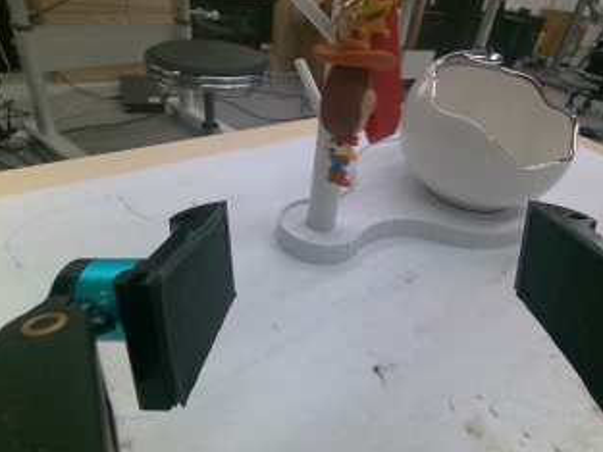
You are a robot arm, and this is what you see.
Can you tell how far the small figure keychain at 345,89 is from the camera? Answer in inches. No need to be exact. It's about 8 in away.
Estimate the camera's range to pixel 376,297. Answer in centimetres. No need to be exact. Somewhere near 25 cm.
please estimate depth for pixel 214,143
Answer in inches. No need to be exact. Approximately 18 in.
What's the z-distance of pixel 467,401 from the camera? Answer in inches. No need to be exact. I'd say 8 in.
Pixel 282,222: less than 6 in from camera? no
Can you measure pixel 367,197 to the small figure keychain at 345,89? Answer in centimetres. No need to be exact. Estimated: 14 cm.
